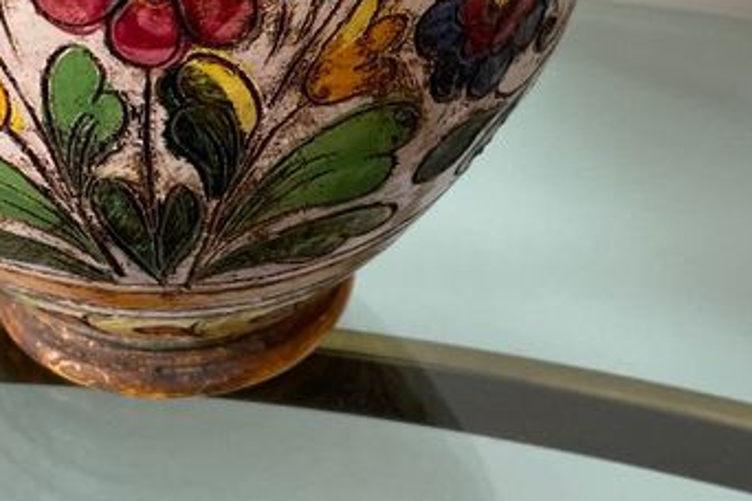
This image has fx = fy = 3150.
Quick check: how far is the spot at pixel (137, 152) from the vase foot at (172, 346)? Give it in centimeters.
11 centimeters
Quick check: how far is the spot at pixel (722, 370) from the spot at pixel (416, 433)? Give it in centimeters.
8 centimeters
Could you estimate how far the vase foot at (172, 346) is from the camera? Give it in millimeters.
753 millimeters
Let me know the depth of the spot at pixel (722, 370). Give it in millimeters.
791 millimeters
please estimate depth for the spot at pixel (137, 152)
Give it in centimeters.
65 centimeters
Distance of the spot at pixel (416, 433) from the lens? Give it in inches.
30 inches
